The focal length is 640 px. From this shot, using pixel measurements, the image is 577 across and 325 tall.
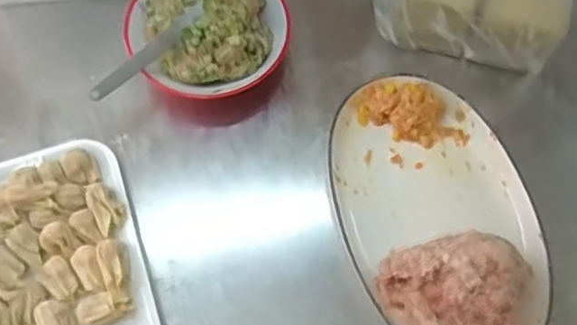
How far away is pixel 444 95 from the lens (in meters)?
0.698

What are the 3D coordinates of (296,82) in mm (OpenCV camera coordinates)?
(9, -91, 730)

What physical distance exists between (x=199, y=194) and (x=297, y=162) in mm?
108

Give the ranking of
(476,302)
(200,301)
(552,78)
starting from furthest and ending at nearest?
(552,78)
(200,301)
(476,302)

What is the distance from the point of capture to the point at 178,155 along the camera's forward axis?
70.5 cm

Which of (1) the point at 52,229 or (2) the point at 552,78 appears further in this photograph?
(2) the point at 552,78

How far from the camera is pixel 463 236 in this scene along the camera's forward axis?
0.596 meters

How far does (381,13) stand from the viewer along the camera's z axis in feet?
2.315

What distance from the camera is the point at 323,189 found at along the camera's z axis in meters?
0.681

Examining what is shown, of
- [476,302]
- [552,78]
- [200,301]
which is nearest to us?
[476,302]

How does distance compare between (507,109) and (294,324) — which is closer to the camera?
(294,324)

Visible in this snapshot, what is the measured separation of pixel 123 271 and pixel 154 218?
0.067m

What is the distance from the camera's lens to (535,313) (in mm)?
618

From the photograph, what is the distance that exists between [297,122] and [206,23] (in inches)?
5.87

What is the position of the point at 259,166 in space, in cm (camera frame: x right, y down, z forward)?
(-3.1, 0.4, 69.8)

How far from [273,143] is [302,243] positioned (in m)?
0.115

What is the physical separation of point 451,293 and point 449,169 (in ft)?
0.495

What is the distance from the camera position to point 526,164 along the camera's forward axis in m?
0.721

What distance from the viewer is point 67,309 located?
0.631m

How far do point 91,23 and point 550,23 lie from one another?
0.518m

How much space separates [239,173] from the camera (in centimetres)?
69.6

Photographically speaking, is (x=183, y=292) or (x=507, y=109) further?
(x=507, y=109)

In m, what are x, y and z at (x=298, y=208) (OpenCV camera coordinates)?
(0.011, 0.048, 0.675)
